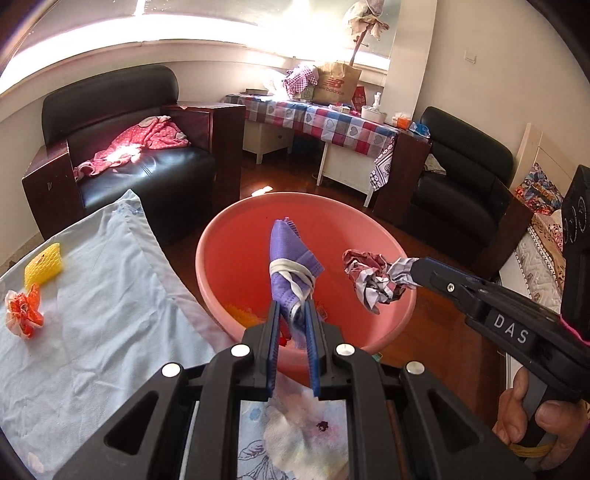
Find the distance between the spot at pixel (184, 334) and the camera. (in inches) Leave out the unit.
6.6
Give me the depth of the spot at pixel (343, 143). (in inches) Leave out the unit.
47.5
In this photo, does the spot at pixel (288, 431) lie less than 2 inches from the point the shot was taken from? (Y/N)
N
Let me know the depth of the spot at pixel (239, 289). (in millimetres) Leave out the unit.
284
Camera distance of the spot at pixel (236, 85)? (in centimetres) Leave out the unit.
143.0
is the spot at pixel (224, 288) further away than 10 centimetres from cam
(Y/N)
Y
